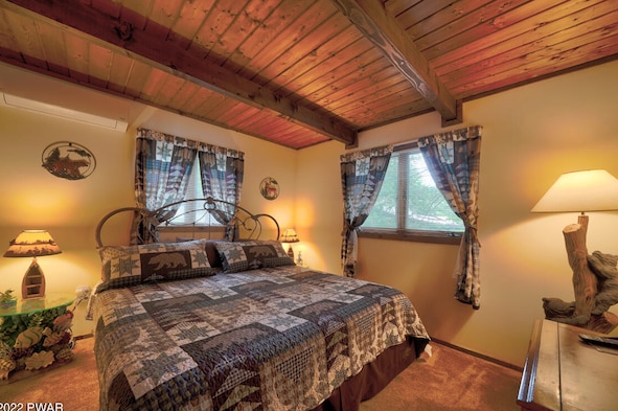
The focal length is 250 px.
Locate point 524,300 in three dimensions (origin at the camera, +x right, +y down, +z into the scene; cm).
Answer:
(183, 80, 200)

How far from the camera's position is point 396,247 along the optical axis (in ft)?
9.31

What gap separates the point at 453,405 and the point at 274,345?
4.54 ft

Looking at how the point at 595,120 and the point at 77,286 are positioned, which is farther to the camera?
the point at 77,286

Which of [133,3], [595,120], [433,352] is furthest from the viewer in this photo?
[433,352]

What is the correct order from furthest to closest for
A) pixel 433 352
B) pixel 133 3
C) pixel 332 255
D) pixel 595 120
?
1. pixel 332 255
2. pixel 433 352
3. pixel 595 120
4. pixel 133 3

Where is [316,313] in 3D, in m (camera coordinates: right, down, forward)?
(0.05, 0.66, 1.50)

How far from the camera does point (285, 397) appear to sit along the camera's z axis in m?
1.14

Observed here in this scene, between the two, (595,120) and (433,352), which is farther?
(433,352)

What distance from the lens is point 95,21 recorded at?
4.99 feet

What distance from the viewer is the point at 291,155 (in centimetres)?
409

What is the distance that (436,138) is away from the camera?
2469mm

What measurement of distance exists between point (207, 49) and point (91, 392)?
250 centimetres

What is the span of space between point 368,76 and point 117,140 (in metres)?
2.54

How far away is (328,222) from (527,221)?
2.21 m

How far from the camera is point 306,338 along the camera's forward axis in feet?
4.18

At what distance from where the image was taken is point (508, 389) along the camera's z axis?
1747mm

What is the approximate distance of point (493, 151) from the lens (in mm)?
2209

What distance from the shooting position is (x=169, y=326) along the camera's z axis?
1.28 m

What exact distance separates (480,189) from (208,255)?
2.78m

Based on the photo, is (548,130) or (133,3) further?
(548,130)

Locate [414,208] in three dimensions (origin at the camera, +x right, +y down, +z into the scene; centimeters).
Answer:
(121, 4, 275)

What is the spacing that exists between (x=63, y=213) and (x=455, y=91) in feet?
12.4
